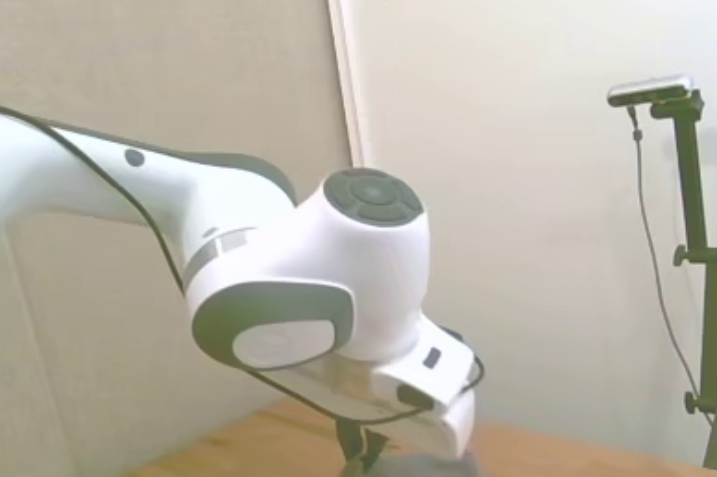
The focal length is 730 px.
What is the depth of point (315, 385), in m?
0.654
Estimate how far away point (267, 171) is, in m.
0.573
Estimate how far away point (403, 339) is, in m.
0.565
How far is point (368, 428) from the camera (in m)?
0.677
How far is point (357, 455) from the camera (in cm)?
71.7
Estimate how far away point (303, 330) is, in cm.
49.5
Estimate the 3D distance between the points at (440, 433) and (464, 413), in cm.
3.2
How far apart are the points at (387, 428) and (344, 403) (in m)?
0.044
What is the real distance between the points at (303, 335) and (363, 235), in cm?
8.1
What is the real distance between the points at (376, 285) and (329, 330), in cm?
4.5
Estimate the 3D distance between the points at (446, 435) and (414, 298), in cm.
14.6
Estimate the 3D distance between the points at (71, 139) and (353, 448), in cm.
37.7
